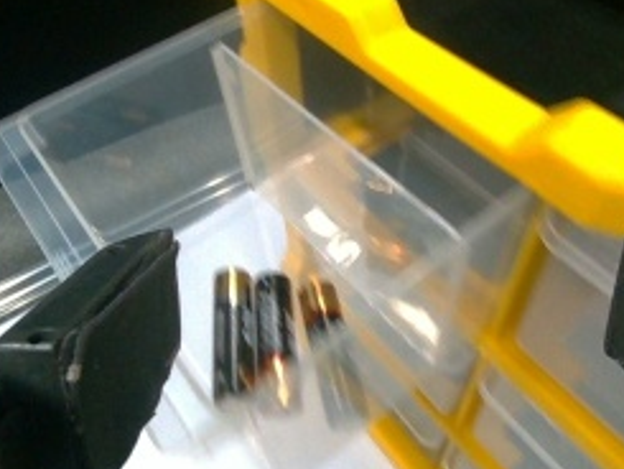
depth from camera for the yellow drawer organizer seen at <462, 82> 5.6 in
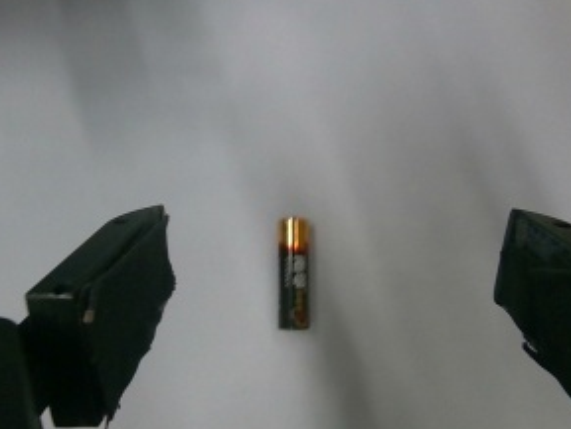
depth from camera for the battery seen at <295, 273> 7.5 in
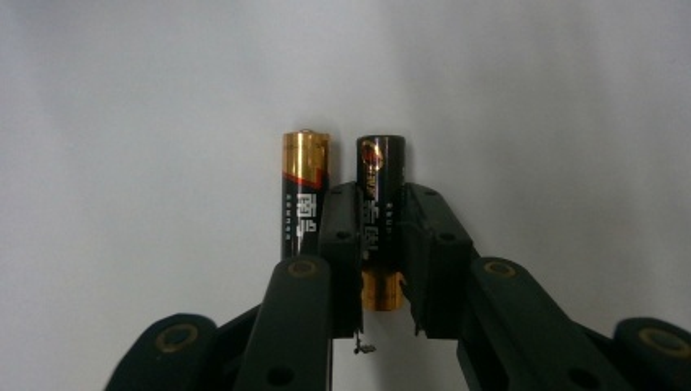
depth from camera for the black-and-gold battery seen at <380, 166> 3.4 in
